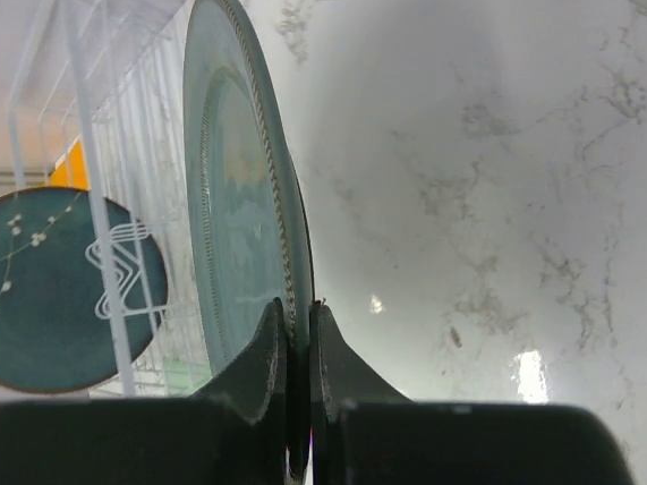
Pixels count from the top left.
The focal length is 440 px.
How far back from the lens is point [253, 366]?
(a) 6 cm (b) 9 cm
(b) 9 cm
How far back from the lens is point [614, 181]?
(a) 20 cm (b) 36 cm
(a) 20 cm
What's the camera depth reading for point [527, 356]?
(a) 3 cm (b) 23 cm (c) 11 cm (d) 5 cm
(b) 23 cm
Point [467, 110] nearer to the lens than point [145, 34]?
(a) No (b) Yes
(b) Yes
